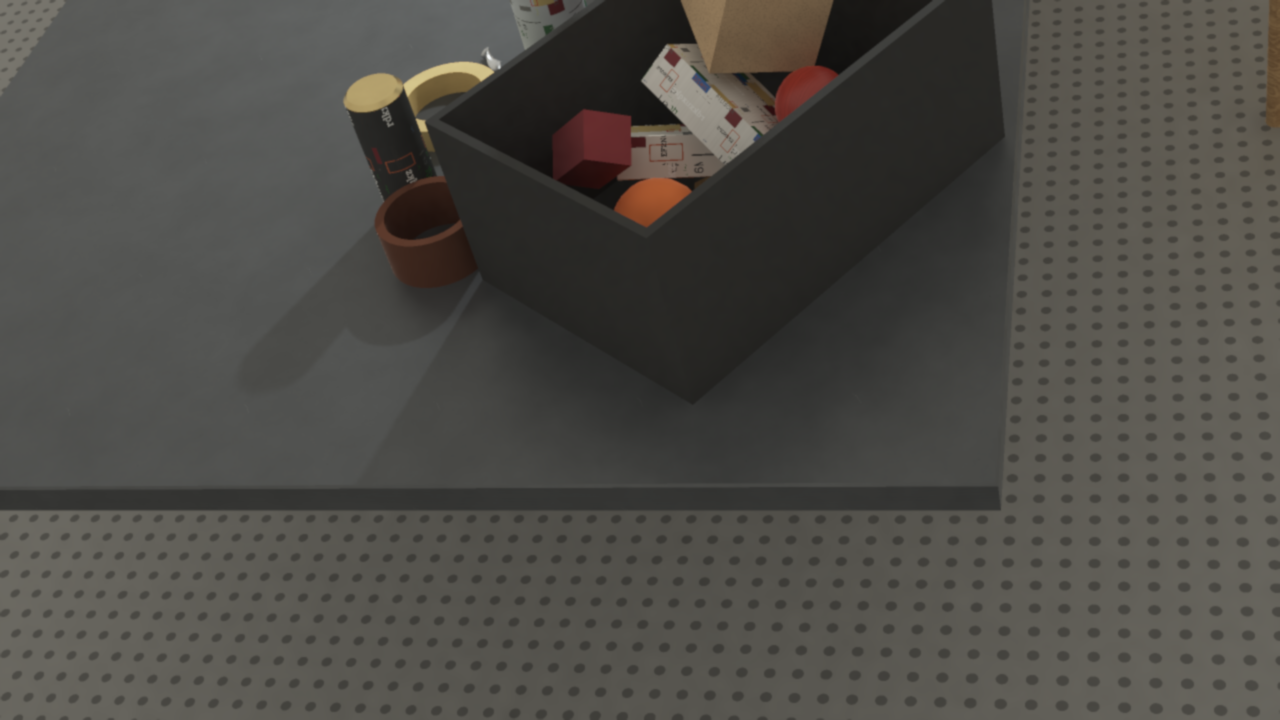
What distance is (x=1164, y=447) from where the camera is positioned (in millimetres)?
2119

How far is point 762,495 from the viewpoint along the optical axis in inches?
51.77

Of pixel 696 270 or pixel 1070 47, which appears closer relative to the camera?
pixel 696 270

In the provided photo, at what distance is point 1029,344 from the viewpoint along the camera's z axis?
7.497 feet

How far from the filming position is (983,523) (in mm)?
2096

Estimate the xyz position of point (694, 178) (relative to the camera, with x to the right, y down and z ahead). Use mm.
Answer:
(48, -158, 1575)

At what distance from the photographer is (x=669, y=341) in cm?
134.2

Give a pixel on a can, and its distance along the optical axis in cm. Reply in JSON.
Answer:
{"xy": [388, 132], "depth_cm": 154.5}

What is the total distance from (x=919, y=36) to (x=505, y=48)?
537 millimetres

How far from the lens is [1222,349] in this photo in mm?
2209

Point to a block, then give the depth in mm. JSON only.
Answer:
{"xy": [592, 149], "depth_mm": 1440}

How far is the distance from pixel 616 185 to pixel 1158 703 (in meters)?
0.811

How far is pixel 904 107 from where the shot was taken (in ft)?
4.637

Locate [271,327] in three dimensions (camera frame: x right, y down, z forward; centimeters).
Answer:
(-31.8, -2.8, 155.8)

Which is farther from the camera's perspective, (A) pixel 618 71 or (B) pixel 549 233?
(A) pixel 618 71

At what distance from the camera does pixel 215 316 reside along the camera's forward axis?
5.203 feet

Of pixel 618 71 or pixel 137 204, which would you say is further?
pixel 137 204

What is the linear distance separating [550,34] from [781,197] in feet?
0.863

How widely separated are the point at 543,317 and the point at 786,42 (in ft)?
0.978
